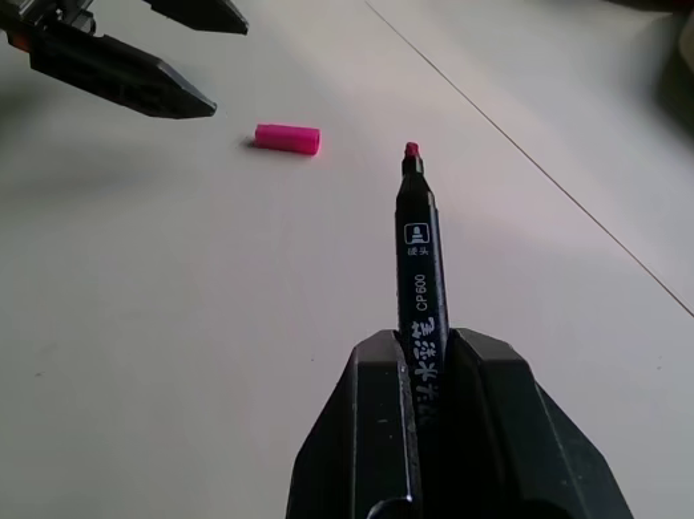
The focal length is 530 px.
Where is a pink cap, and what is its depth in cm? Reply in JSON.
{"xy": [302, 140], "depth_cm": 28.3}
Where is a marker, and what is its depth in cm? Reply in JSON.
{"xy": [423, 311], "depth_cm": 9.2}
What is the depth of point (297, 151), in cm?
28.7
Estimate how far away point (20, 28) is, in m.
0.222
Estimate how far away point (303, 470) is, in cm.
6.4
